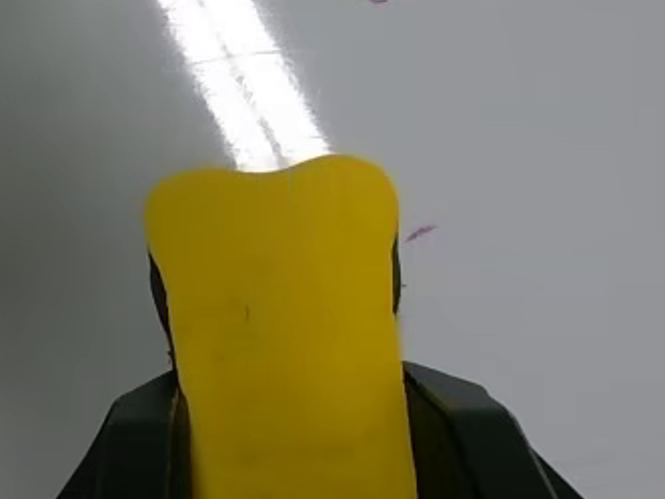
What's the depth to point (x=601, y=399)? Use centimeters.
About 13 centimeters.
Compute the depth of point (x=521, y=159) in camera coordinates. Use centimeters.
It's 14 centimeters away.
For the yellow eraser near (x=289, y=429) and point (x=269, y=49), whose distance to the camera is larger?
point (x=269, y=49)
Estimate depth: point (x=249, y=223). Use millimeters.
96 millimeters or so.
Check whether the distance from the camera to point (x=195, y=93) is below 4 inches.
no
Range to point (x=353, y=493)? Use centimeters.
8 centimeters.
